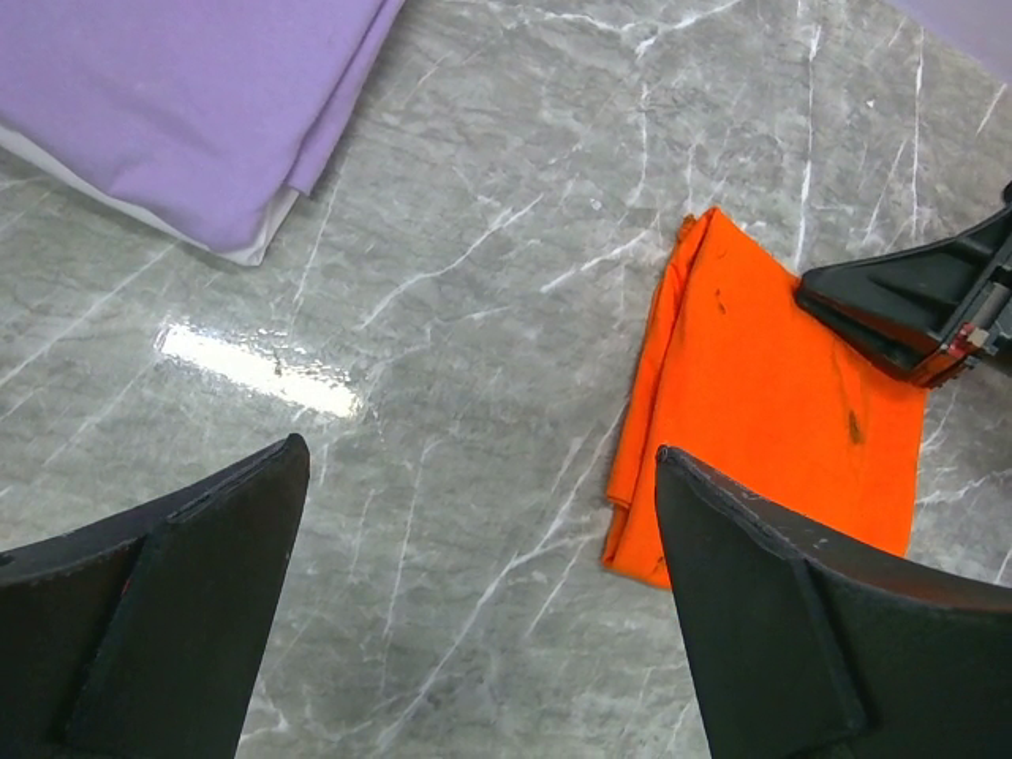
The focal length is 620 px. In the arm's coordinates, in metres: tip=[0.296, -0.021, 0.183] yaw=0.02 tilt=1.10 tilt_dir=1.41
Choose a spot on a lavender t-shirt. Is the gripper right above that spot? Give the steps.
Lavender t-shirt: pixel (174, 95)
Going straight down, the gripper lands at: (381, 478)
Offset right in the picture: about -0.100 m
Offset up in the picture: about 0.154 m
Picture right, in the arm's axes = (cos(yaw), sin(yaw)) = (cos(0.02), sin(0.02)) = (1.000, 0.020)
Picture up, in the arm's axes = (-sin(yaw), cos(yaw)) = (-0.020, 1.000)
Move = offset right * picture right + offset up * picture up = -0.100 * (1.000, 0.020) + 0.154 * (-0.020, 1.000) = (-0.103, 0.152) m
New position = tip + move = (0.296, -0.021) + (-0.103, 0.152) = (0.193, 0.131) m
Distance to move = sqrt((-0.103)^2 + 0.152^2) = 0.184 m
Lined up (within 0.02 m)? 0.184 >= 0.02, so no
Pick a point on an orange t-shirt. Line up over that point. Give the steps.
Orange t-shirt: pixel (775, 396)
Going straight down, the gripper lands at: (381, 478)
Offset right in the picture: about 0.219 m
Offset up in the picture: about 0.051 m
Picture right, in the arm's axes = (cos(yaw), sin(yaw)) = (cos(0.02), sin(0.02)) = (1.000, 0.020)
Picture up, in the arm's axes = (-sin(yaw), cos(yaw)) = (-0.020, 1.000)
Move = offset right * picture right + offset up * picture up = 0.219 * (1.000, 0.020) + 0.051 * (-0.020, 1.000) = (0.218, 0.055) m
New position = tip + move = (0.296, -0.021) + (0.218, 0.055) = (0.514, 0.034) m
Distance to move = sqrt(0.218^2 + 0.055^2) = 0.225 m
Lined up before moving (within 0.02 m)? 0.225 >= 0.02, so no
